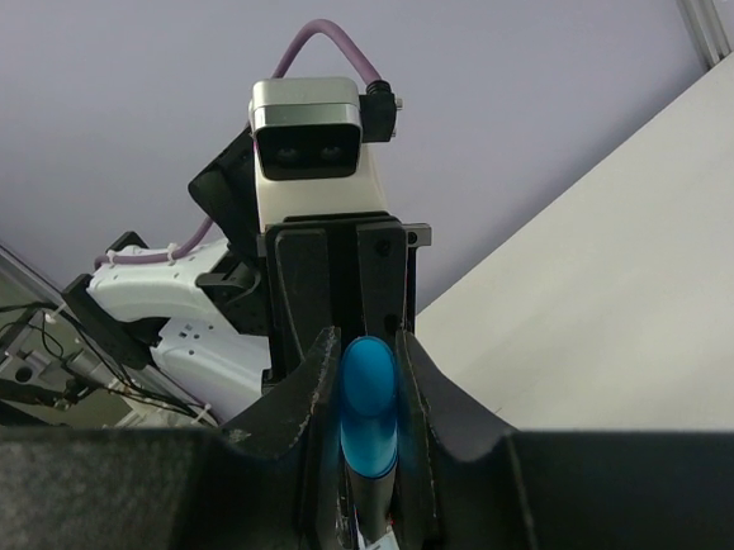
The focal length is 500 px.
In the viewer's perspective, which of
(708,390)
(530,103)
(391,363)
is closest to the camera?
(391,363)

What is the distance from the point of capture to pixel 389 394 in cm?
11.9

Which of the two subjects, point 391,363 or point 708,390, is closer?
point 391,363

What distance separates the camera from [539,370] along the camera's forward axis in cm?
56.1

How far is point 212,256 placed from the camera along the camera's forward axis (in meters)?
0.393

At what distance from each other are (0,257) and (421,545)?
77.4cm

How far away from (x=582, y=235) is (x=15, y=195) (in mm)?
772

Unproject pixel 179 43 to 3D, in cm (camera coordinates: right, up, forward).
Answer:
(-24.5, 30.3, 65.0)

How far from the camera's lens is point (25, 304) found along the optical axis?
2.270 feet

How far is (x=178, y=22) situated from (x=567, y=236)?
60.0 cm

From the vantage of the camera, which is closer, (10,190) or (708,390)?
(708,390)

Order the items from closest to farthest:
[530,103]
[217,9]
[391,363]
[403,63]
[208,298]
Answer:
1. [391,363]
2. [208,298]
3. [217,9]
4. [403,63]
5. [530,103]

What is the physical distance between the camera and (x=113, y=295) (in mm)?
455

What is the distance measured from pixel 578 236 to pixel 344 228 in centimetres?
56.8

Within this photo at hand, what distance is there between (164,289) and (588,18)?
29.05 inches

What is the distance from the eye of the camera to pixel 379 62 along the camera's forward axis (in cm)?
71.2

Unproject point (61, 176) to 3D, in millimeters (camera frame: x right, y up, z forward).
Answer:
(-412, 133, 671)

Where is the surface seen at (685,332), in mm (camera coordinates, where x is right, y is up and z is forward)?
(310, -56, 473)

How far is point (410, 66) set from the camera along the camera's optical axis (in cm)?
72.1

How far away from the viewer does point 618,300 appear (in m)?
0.558

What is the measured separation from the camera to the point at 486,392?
0.590m

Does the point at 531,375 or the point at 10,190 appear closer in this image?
the point at 531,375

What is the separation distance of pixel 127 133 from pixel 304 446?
71.1 cm
